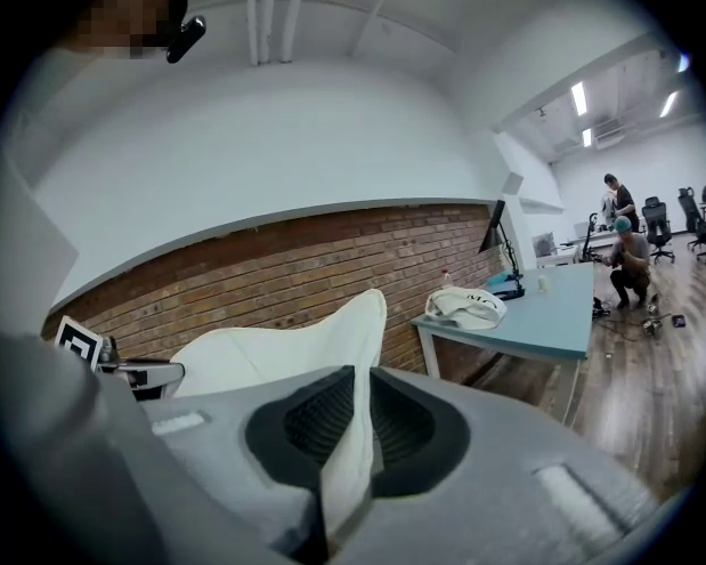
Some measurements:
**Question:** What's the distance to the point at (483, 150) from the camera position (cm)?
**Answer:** 116.1 centimetres

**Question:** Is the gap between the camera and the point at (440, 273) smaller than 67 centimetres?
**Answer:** No

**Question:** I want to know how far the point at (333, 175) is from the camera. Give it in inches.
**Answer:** 29.1 inches

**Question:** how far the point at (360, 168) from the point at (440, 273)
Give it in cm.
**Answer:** 80.9 centimetres

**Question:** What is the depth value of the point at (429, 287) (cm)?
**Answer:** 103.3 centimetres

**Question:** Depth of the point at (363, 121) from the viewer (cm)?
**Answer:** 82.1 centimetres

